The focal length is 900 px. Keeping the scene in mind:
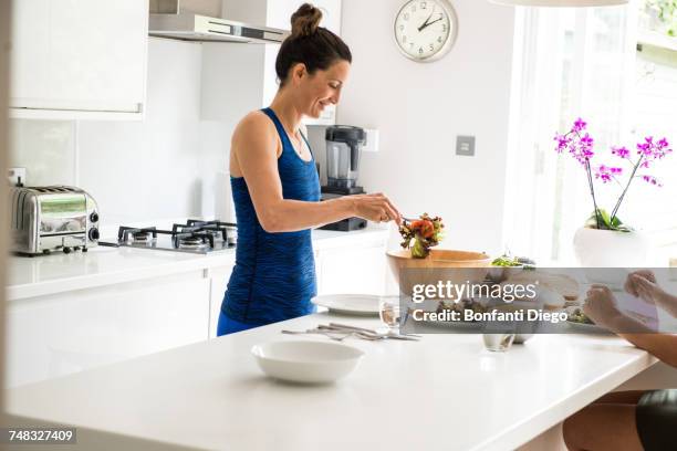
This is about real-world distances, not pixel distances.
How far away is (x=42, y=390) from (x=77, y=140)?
2.36m

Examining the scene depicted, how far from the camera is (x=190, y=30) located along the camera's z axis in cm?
367

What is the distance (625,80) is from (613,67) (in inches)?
3.6

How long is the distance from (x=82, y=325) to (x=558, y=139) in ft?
5.86

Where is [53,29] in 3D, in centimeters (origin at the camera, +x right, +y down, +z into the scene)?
(-102, -70, 321)

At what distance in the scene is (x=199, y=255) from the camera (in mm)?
3447

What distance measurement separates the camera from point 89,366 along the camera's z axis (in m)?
3.04

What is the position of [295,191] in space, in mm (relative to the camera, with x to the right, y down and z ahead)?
(-119, -94, 2498)

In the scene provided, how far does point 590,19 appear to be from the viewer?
4.71m

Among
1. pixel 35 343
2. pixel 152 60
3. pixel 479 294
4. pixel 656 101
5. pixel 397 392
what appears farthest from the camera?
pixel 656 101

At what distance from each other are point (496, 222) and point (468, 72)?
0.80m

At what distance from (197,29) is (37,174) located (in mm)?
867

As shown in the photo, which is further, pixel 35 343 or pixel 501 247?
pixel 501 247

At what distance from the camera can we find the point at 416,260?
2.24 metres

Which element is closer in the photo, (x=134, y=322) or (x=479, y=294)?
(x=479, y=294)

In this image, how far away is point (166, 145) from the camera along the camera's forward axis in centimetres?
431

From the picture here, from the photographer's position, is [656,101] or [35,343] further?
[656,101]

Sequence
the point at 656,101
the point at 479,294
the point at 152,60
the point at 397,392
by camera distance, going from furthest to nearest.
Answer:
the point at 656,101 > the point at 152,60 > the point at 479,294 > the point at 397,392

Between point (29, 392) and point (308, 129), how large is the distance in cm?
360

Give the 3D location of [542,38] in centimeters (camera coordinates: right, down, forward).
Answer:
(107, -98, 471)

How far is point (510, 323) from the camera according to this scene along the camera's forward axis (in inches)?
81.0

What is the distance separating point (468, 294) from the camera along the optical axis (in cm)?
228

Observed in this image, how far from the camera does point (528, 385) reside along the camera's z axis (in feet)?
5.69
